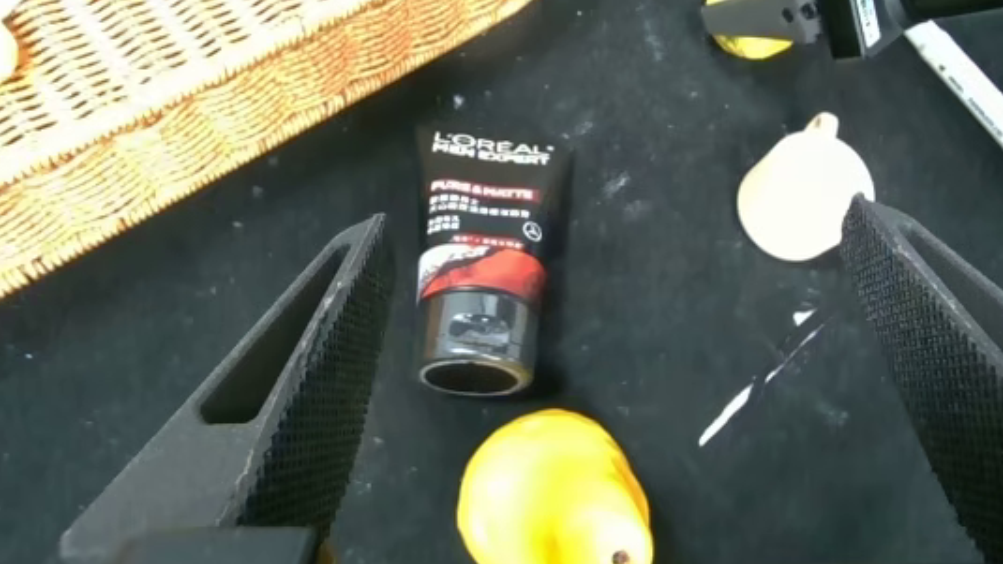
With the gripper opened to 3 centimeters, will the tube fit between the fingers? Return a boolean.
false

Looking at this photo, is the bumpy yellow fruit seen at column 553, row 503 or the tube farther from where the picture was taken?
tube

